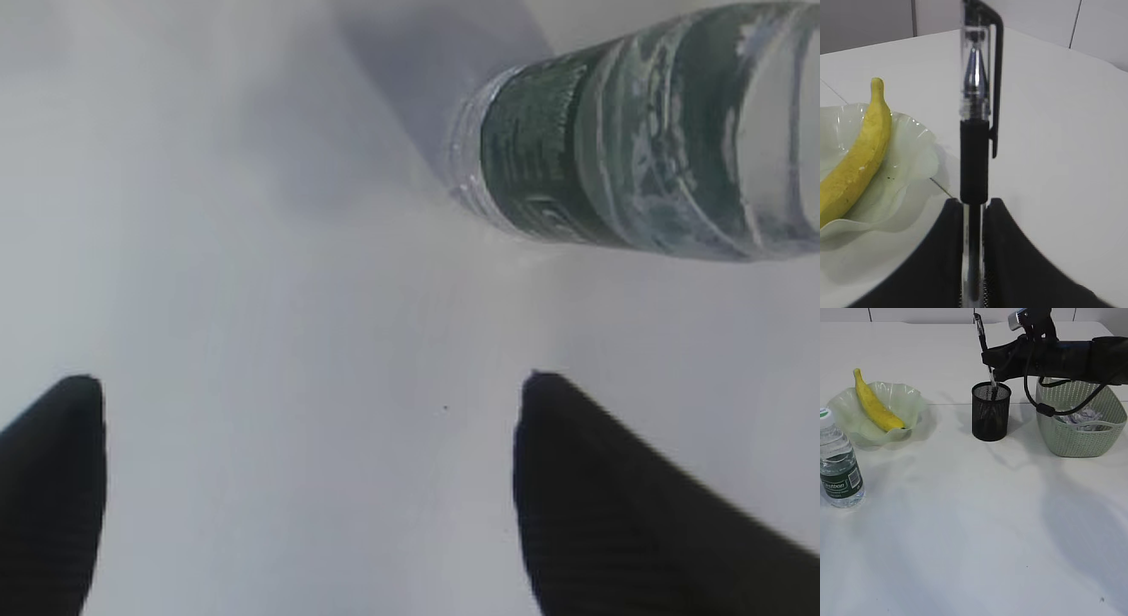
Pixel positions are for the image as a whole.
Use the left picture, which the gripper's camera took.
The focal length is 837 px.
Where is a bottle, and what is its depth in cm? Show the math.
Position in the image: (670, 130)
Edges: (645, 29), (645, 250)
Size in the image = 250 - 29 = 221 px
True size ≈ 5.1 cm
Distance = focal length · true size / size in the image = 837 · 5.1 / 221 = 19.3 cm
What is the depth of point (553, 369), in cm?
29.0
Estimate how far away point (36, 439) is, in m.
0.097
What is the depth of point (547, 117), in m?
0.216
